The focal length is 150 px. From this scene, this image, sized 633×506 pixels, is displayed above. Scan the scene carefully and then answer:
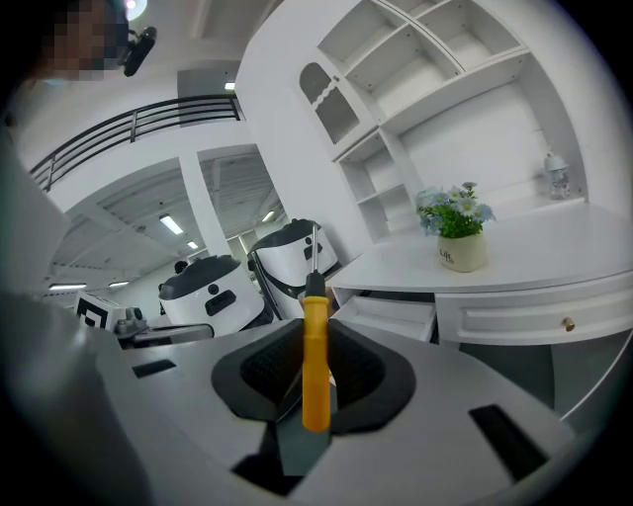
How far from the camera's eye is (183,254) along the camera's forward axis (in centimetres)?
428.4

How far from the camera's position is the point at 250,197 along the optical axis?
12.674ft

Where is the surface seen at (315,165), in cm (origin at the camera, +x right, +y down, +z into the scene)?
(-2.2, -68.7, 112.8)

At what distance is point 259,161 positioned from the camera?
2487mm

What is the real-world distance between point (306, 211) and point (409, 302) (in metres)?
1.26

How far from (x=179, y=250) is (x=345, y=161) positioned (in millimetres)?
5911

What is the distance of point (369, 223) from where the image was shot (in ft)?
2.54

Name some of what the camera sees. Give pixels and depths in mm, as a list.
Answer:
- handle (315, 361): 94 mm

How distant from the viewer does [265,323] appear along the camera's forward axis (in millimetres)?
804

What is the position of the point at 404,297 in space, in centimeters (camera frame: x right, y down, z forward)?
(31.7, 17.9, 49.1)

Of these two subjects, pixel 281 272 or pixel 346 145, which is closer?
pixel 346 145

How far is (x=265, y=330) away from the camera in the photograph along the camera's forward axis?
8.3 centimetres

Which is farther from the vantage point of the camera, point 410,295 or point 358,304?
point 358,304

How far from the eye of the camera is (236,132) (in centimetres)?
156.0

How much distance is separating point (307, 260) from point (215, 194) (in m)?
2.80

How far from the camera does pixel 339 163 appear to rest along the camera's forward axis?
709mm

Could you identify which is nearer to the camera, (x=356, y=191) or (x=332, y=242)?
(x=356, y=191)

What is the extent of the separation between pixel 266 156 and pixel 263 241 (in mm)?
1271
